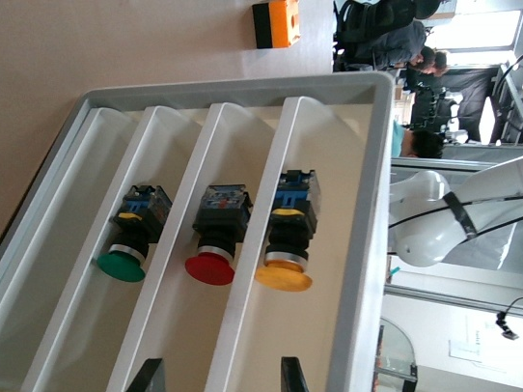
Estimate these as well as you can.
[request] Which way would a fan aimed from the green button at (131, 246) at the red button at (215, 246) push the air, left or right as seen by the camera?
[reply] Right
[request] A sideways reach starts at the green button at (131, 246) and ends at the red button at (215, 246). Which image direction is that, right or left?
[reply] Right
